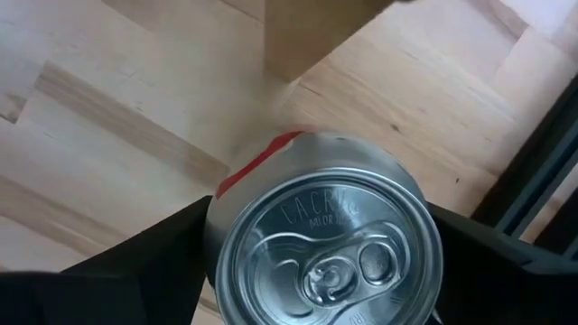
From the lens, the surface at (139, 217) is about 0.185 m away.
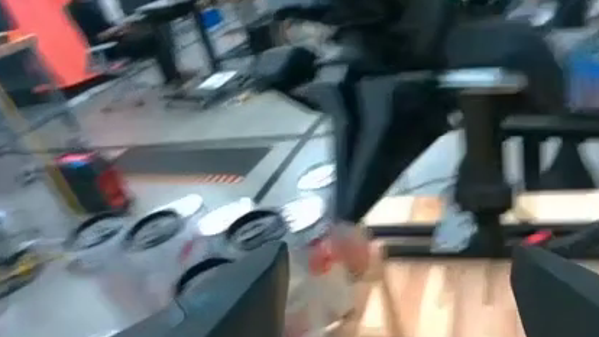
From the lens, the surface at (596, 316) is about 0.066 m away.
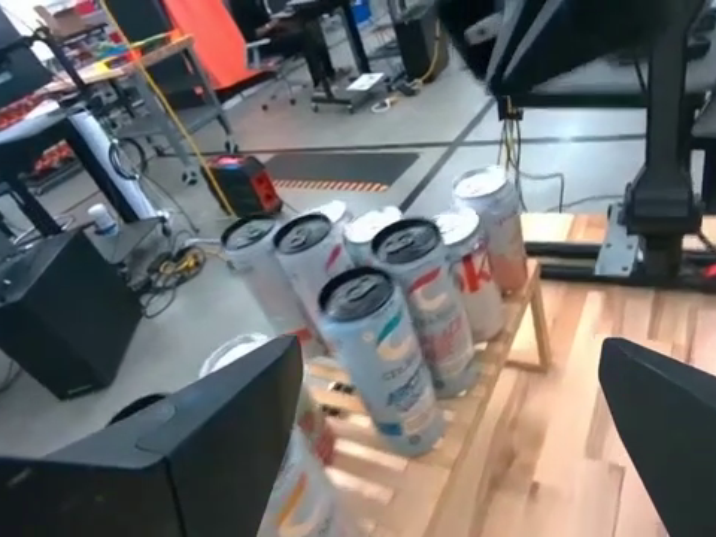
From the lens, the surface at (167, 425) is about 0.067 m away.
